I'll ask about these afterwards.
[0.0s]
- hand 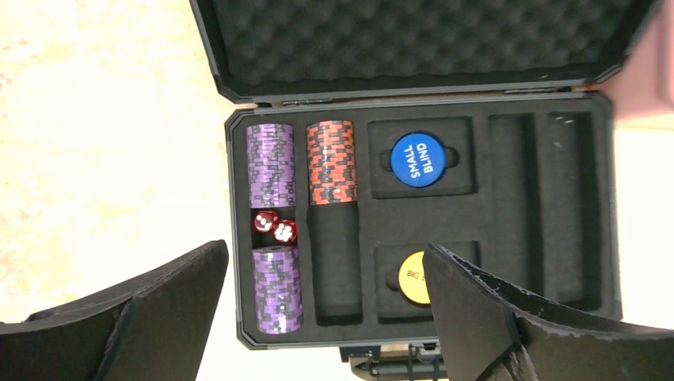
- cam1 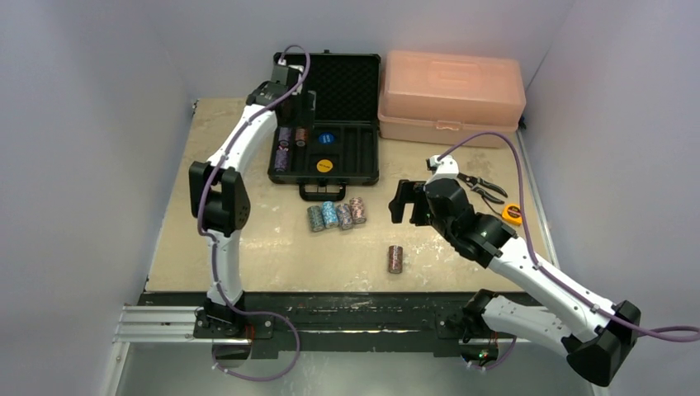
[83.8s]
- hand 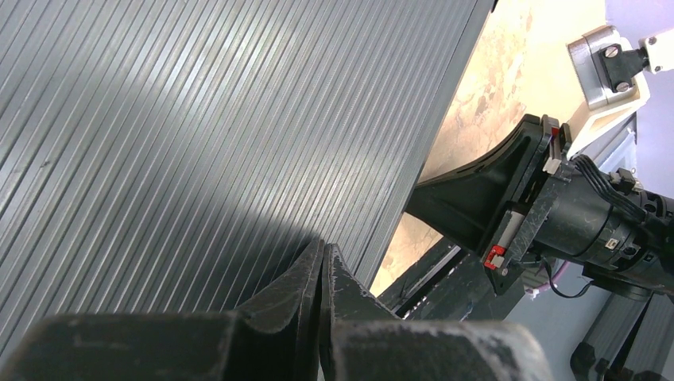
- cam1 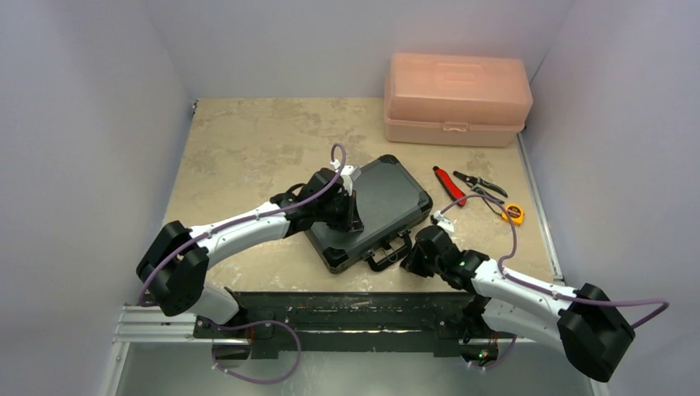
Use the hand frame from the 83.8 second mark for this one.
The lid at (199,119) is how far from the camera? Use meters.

0.119 meters

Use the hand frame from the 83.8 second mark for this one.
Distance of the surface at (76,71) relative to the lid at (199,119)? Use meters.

0.036 meters

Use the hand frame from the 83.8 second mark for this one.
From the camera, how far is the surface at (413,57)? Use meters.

0.165 meters

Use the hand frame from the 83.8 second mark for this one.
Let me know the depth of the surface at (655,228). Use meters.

0.204 meters

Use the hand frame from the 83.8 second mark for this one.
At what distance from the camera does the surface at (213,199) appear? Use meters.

0.126 meters

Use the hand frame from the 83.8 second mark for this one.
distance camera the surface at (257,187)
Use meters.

0.134 meters

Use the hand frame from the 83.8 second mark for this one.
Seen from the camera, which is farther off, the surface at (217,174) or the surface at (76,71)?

the surface at (217,174)

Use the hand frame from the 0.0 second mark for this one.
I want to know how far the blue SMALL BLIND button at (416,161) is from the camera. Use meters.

0.308 meters

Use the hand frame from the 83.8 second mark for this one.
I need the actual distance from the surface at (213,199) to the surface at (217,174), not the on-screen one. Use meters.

0.009 meters

